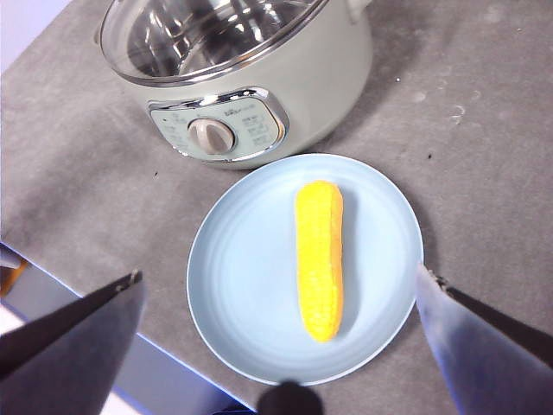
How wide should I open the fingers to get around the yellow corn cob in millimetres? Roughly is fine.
35
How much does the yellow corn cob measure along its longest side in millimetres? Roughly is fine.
128
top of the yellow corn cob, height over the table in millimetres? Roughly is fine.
39
